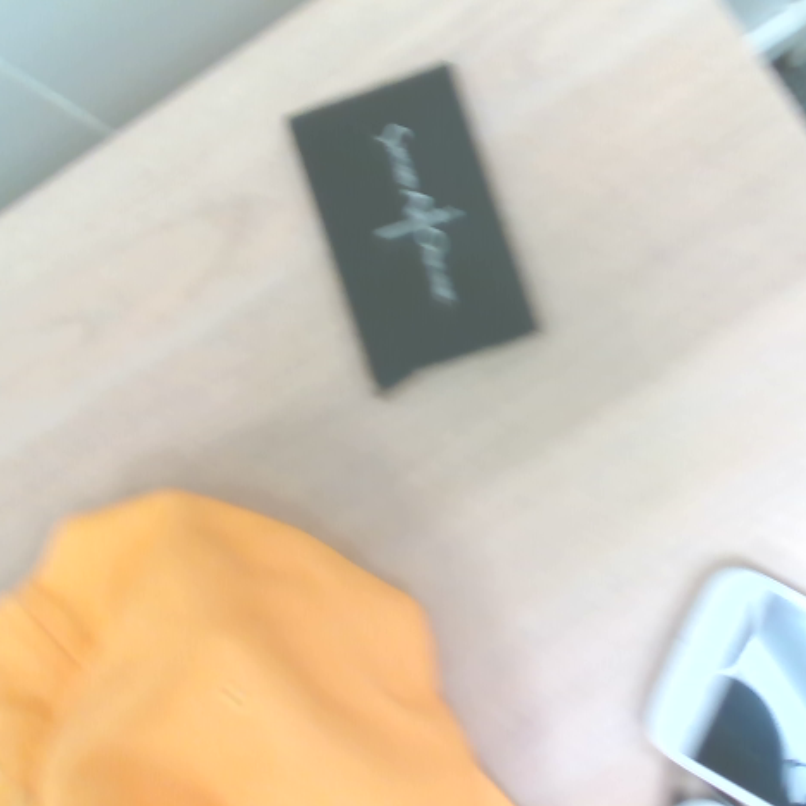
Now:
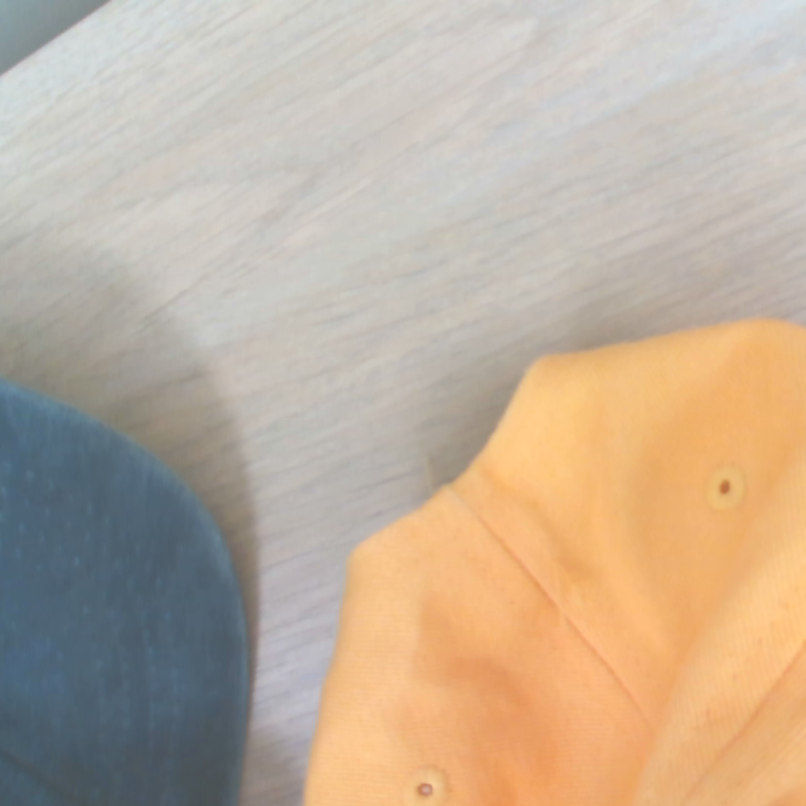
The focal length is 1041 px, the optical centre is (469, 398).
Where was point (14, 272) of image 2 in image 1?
out of view
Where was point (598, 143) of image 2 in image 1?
[125, 391]
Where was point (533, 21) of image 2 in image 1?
[86, 326]
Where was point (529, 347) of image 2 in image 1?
[92, 507]
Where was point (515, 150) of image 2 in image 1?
[80, 396]
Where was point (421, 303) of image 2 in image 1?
[30, 485]
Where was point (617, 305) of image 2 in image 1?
[140, 481]
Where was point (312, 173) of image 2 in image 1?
out of view
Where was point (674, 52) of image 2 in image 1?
[162, 341]
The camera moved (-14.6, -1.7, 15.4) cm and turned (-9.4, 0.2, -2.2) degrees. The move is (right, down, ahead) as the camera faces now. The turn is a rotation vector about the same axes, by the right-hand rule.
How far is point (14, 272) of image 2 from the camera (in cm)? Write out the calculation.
Match in image 1: out of view, so can't triangulate
Estimated depth: about 22.5 cm
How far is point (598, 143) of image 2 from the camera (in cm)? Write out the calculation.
Match in image 1: (125, 391)
Lens distortion: small
Without the rotation = (125, 391) rotated by (9.4, -0.2, 2.2) degrees = (119, 205)
Disparity in x = 119 - 598 = -479 px
Pixels from centre = 119 - 469 = -350 px
Depth = (focal length * move right - pixels from centre * move ahead) / disparity = (1041 * (-14.6) - (-350) * 15.4) / (-479) = (-15198.6 - (-5390)) / (-479) = -9808.6 / (-479) = 20.5 cm
